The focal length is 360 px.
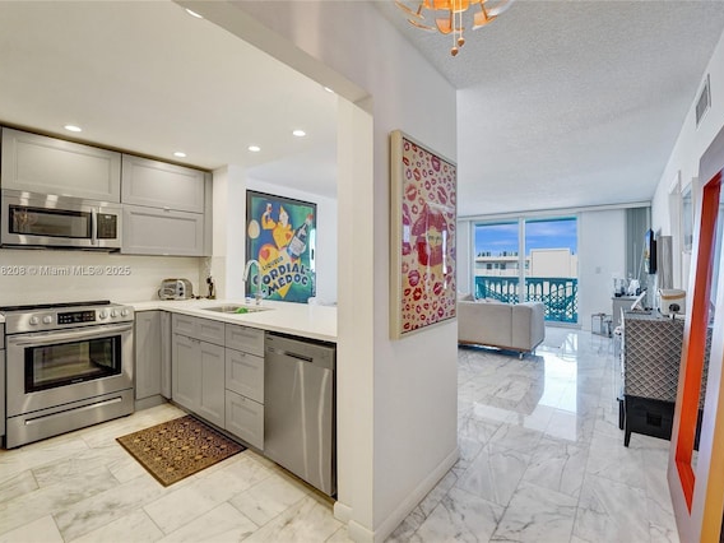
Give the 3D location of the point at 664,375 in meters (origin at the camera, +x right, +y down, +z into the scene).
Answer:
(2.05, 0.70, 2.35)

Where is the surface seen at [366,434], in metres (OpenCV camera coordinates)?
(0.02, 0.74, 1.64)

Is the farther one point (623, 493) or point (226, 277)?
point (226, 277)

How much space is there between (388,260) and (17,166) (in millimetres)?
3034

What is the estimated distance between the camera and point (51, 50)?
73.9 inches

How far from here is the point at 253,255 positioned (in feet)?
15.5

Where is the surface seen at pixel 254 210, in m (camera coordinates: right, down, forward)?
(-1.41, -0.80, 4.77)

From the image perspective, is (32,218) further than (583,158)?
No

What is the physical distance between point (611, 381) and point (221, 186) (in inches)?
185

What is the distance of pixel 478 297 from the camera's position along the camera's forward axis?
8.58m

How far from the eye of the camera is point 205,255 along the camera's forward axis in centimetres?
394

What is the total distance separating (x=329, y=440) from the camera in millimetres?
1839

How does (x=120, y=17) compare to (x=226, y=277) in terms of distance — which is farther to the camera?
(x=226, y=277)

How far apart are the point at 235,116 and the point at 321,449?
91.4 inches

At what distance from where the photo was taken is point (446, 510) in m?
1.83

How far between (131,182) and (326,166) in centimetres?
191

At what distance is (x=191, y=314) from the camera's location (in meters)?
2.88

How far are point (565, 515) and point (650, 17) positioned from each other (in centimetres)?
247

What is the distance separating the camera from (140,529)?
5.74ft

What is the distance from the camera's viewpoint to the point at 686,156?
2.79 m

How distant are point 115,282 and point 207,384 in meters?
1.63

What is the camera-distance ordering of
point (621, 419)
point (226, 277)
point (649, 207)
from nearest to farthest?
point (621, 419) → point (226, 277) → point (649, 207)

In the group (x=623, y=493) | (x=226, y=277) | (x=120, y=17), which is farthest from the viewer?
(x=226, y=277)
